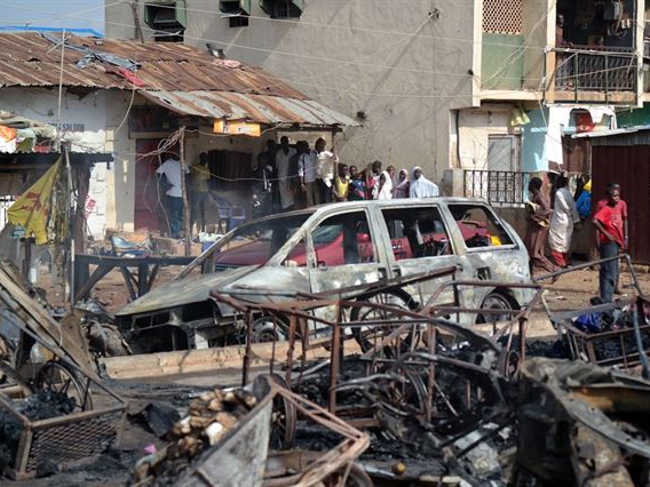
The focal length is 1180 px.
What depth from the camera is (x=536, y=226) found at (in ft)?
71.4

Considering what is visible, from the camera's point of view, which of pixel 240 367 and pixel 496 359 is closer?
pixel 496 359

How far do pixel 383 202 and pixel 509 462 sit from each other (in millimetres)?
6918

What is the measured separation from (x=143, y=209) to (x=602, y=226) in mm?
12014

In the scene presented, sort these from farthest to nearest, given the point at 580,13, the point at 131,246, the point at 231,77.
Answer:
the point at 580,13 > the point at 231,77 > the point at 131,246

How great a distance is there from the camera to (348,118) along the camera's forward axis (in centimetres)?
2747

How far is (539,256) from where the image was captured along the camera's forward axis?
21.7 metres

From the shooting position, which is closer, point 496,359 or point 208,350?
point 496,359

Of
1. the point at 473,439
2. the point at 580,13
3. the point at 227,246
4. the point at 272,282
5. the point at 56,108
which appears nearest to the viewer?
the point at 473,439

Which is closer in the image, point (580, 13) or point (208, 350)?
point (208, 350)

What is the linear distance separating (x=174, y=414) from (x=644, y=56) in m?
26.3

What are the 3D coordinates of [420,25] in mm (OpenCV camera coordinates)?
(2221, -5067, 27467)

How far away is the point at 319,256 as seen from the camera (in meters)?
12.4

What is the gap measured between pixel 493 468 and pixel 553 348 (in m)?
3.37

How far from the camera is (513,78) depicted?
28.6 meters

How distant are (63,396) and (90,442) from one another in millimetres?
616

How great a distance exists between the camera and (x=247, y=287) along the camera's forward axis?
35.4ft

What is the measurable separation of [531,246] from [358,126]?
7.42 metres

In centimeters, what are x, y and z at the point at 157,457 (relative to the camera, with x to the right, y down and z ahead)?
(-82, 105, 577)

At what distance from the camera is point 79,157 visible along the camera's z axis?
625 inches

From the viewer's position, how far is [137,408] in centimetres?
977

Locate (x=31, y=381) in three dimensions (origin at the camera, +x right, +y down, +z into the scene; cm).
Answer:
(-236, 111, 951)

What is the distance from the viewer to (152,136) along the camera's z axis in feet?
82.8
